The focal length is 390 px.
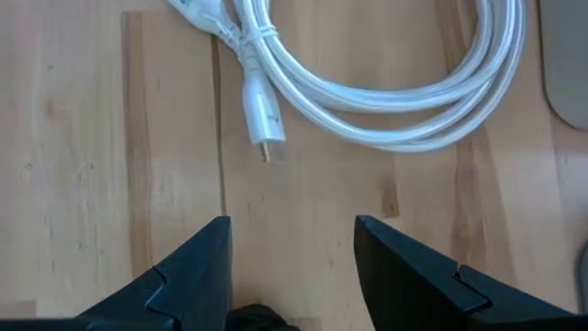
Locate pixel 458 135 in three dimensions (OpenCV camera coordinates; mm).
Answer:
(82, -15, 205)

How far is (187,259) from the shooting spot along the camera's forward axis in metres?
0.077

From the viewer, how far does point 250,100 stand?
175mm

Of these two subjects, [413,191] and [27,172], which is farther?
[413,191]

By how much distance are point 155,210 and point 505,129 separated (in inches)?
7.25

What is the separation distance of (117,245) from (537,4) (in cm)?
24.8

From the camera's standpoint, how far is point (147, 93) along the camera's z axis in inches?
7.29

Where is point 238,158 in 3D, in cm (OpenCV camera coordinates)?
(-2.7, -0.3, 19.0)

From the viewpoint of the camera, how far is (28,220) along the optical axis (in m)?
0.170

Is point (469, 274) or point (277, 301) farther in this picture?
point (277, 301)

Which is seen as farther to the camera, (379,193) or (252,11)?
(379,193)

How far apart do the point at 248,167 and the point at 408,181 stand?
81 mm

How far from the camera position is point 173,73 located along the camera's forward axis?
0.188m

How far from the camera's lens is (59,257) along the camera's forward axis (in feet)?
0.561

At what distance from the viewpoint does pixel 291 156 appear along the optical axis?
0.194m

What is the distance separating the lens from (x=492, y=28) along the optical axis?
0.692 ft

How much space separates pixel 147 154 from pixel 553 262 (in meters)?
0.214

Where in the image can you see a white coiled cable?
(389, 64)
